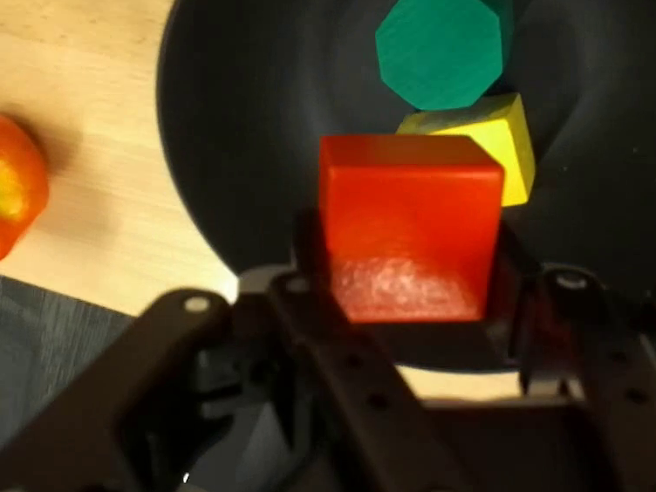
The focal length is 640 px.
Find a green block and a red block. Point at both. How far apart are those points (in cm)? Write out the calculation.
Green block: at (444, 31), depth ≈ 18.7 cm
Red block: at (409, 186), depth ≈ 14.1 cm
Gap in the image plane ≈ 5.2 cm
Depth gap = 18.7 − 14.1 = 4.6 cm
Distance = √(gap in the image plane² + depth gap²) = √(5.2² + 4.6²) = 6.9 cm
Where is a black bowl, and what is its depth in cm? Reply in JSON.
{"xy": [638, 72], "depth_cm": 20.1}
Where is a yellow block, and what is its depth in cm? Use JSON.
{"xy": [490, 120], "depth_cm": 20.2}
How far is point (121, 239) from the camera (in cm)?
34.8
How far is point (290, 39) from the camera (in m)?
0.23
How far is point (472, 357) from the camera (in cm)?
22.7
